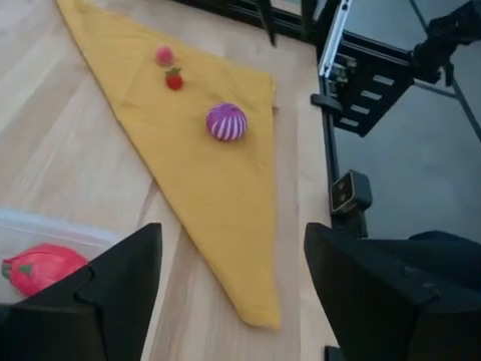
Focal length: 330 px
**Question:** In image space from the wrist cam, does the gripper go up or down toward the small toy strawberry at <174, 78>?
**Answer:** Up.

**Question:** Up or down, going by the wrist camera, to point the end effector at the red fruit at <47, 262>?
**Answer:** Down.

**Question:** Does the red fruit at <47, 262> lie on the left-hand or right-hand side of the gripper?
**Answer:** Left.

**Question:** Give me the range from the camera to the small toy strawberry at <174, 78>.
**Answer:** 48.3 centimetres.

